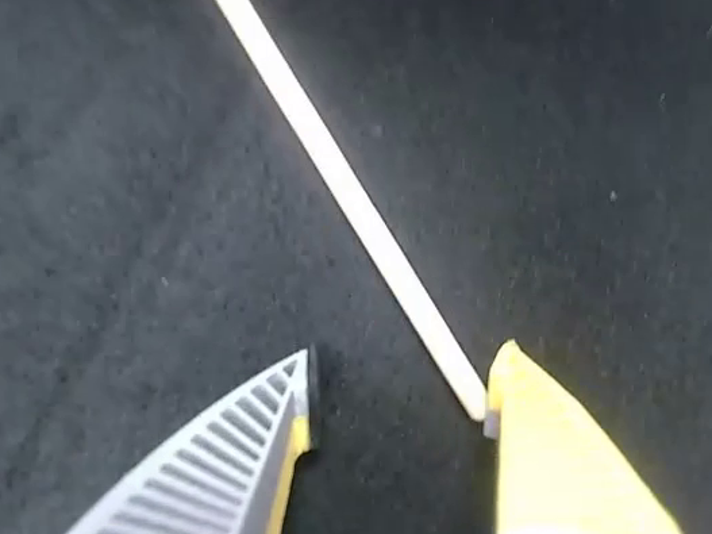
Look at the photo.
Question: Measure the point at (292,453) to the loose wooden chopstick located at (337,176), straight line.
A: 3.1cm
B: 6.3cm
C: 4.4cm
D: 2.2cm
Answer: B

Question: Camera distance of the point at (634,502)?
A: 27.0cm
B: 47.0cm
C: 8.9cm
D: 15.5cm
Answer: C

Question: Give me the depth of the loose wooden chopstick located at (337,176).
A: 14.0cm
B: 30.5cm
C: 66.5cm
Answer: A

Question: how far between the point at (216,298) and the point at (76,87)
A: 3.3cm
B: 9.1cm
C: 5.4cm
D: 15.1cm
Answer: C

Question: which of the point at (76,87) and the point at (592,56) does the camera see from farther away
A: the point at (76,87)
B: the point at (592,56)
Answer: B

